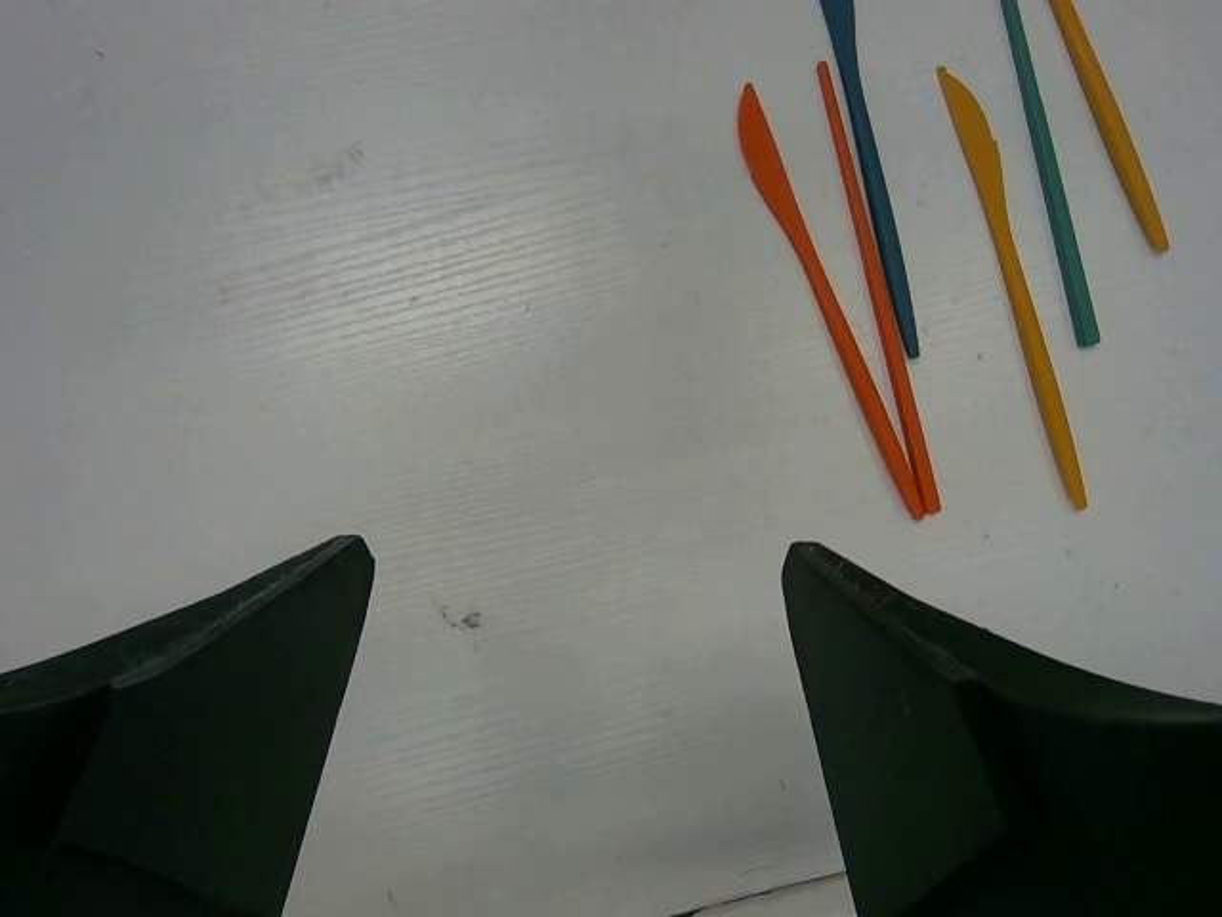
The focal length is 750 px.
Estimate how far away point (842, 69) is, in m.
0.296
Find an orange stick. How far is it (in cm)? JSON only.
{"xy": [760, 153], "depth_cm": 29.6}
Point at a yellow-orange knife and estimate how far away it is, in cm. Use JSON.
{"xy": [969, 119], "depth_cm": 29.9}
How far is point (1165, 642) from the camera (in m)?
0.302
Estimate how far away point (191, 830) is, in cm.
8.7
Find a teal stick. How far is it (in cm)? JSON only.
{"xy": [1083, 319], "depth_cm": 29.7}
